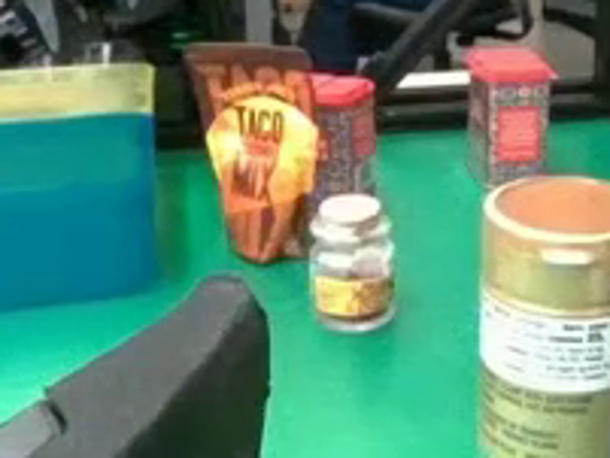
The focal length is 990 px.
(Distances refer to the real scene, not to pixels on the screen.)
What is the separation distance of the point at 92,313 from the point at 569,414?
27.9cm

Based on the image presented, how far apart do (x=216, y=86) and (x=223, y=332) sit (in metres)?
0.505

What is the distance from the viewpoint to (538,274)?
31.9 centimetres

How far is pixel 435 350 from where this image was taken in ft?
1.556

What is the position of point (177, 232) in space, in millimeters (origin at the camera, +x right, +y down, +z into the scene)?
(-77, 1, 625)

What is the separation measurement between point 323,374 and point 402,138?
0.365 meters

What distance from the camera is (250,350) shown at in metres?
0.095

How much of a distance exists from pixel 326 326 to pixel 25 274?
0.520 ft

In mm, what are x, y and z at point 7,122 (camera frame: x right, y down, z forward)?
(-191, -70, 659)

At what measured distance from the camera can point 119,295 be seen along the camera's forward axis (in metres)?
0.546

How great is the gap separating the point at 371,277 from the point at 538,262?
180mm

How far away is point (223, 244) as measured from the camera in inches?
23.76

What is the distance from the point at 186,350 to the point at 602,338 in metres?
0.265

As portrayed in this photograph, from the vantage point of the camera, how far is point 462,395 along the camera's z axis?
1.430 feet

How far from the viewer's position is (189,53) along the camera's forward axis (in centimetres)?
58.9

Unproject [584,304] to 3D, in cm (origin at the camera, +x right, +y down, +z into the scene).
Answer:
(9.3, 2.5, 32.0)

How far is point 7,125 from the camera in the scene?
0.659 m

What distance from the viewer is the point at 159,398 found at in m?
0.076
